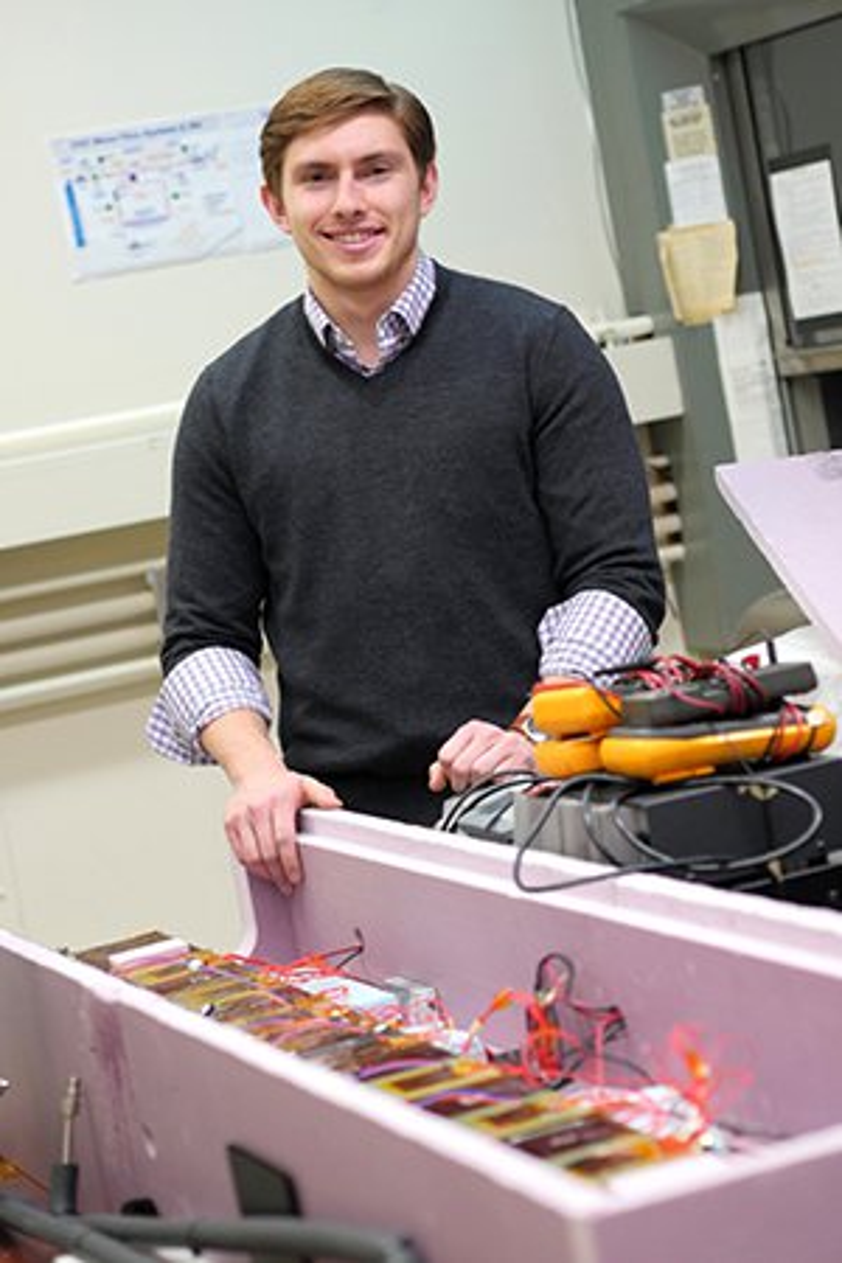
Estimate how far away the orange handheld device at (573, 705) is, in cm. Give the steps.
Edges: (527, 713), (620, 702)
Physical size ≈ 7.5 cm
Apparent size = √((620 − 527)² + (713 − 702)²) = 94 px
Focal length ≈ 2360 px
Distance from the camera = focal length × physical size ÷ apparent size = 2360 × 7.5 ÷ 94 = 188.3 cm
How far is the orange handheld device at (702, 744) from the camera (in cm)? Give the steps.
Edges: (600, 762), (836, 729)
Physical size ≈ 18.5 cm
Apparent size = √((836 − 600)² + (762 − 729)²) = 238 px
Distance from the camera = focal length × physical size ÷ apparent size = 2360 × 18.5 ÷ 238 = 183.4 cm
